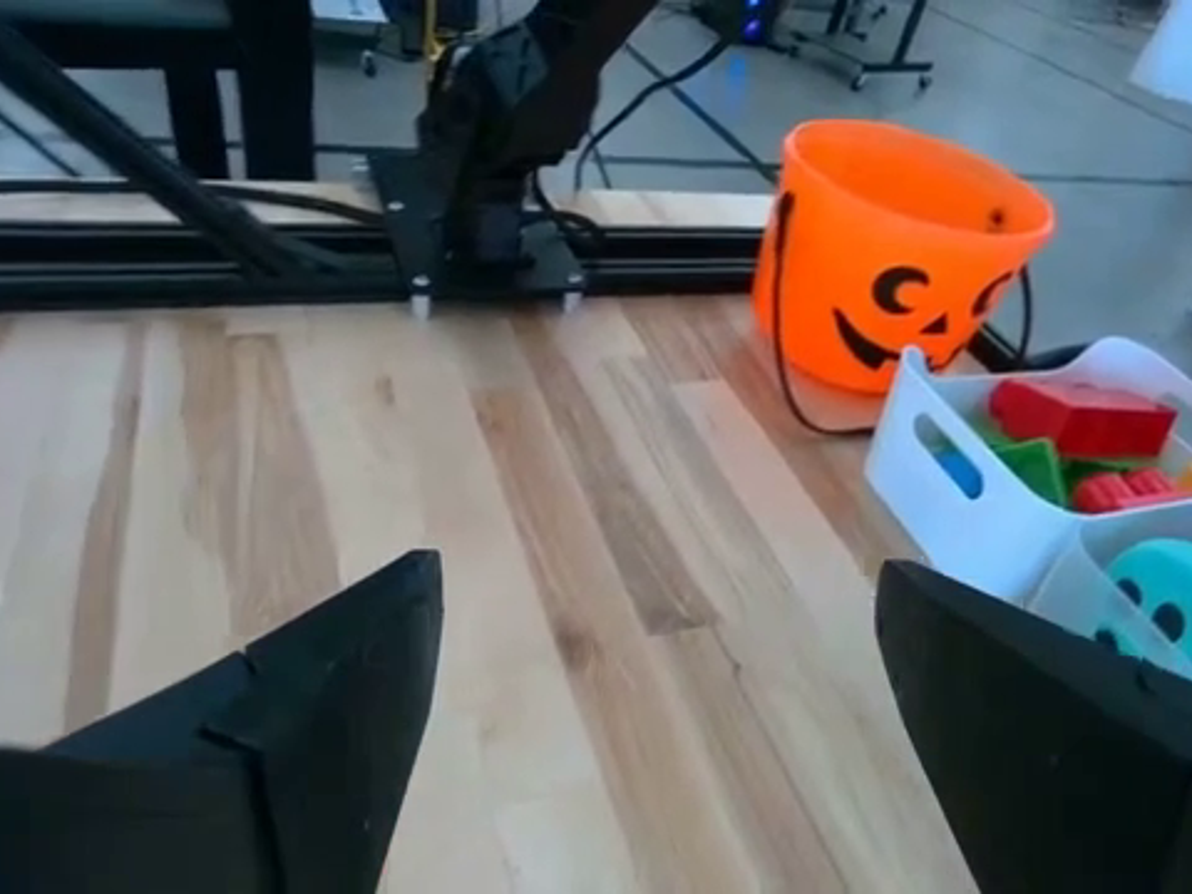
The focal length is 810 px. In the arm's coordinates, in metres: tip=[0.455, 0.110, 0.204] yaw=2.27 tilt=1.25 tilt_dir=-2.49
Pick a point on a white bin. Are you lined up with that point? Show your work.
White bin: pixel (992, 537)
Spot straight below the gripper: below the image
Offset right in the image: about 0.216 m
Offset up in the image: about 0.207 m
Image right, in the arm's axes = (cos(yaw), sin(yaw)) = (cos(2.27), sin(2.27)) = (-0.644, 0.765)
Image up, in the arm's axes = (-sin(yaw), cos(yaw)) = (-0.765, -0.644)
Move = offset right * image right + offset up * image up = 0.216 * (-0.644, 0.765) + 0.207 * (-0.765, -0.644) = (-0.297, 0.032) m
Goal = tip + move = (0.455, 0.110) + (-0.297, 0.032) = (0.158, 0.142) m
Length of the move = sqrt((-0.297)^2 + 0.032^2) = 0.299 m
Lined up (within 0.02 m)? 0.299 >= 0.02, so no
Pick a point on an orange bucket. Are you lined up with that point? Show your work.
Orange bucket: pixel (910, 224)
Spot straight below the gripper: below the image
Offset right in the image: about 0.185 m
Offset up in the image: about 0.362 m
Image right, in the arm's axes = (cos(yaw), sin(yaw)) = (cos(2.27), sin(2.27)) = (-0.644, 0.765)
Image up, in the arm's axes = (-sin(yaw), cos(yaw)) = (-0.765, -0.644)
Move = offset right * image right + offset up * image up = 0.185 * (-0.644, 0.765) + 0.362 * (-0.765, -0.644) = (-0.396, -0.092) m
Goal = tip + move = (0.455, 0.110) + (-0.396, -0.092) = (0.059, 0.018) m
Length of the move = sqrt((-0.396)^2 + (-0.092)^2) = 0.407 m
Lined up (within 0.02 m)? 0.407 >= 0.02, so no
